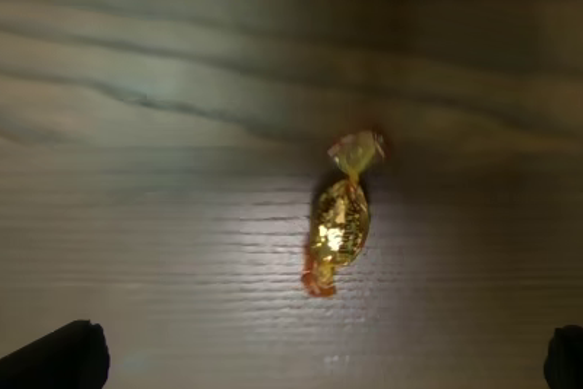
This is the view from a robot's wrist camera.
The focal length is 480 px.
Q1. How far is the gold candy near x=340, y=213 from the end effector fingertips (meters)? Use a full sentence.
A1. The gap between the jaw tips and the gold candy near x=340, y=213 is about 0.060 metres.

